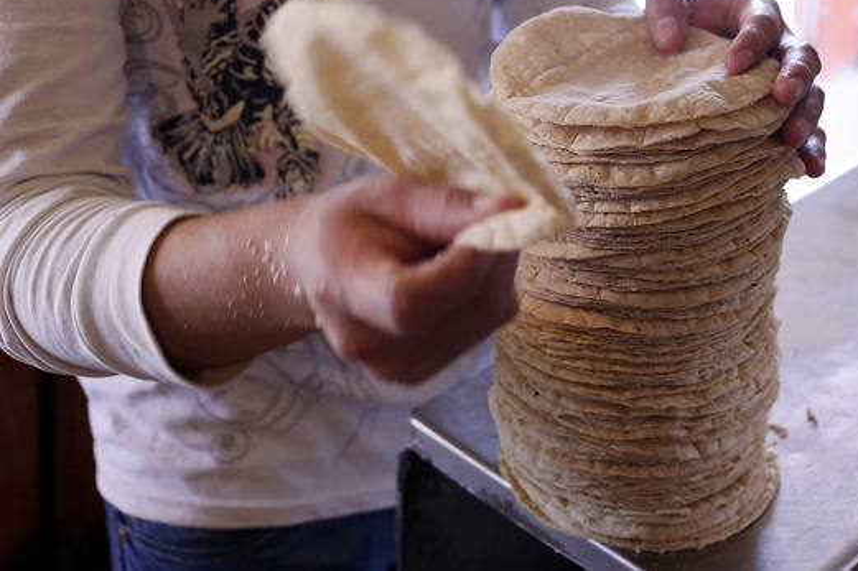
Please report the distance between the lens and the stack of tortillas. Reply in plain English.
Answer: Looks like 88.7 cm.
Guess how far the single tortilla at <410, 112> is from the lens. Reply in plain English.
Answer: Its depth is about 72.1 cm.
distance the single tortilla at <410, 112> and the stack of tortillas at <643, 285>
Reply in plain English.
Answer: Around 20.9 cm.
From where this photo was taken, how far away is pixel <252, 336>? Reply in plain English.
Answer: I'd say 81.8 cm.
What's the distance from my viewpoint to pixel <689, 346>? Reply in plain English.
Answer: I'd say 90.3 cm.
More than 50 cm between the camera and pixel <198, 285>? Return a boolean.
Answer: true
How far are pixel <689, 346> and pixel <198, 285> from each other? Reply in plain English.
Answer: About 24.3 cm.
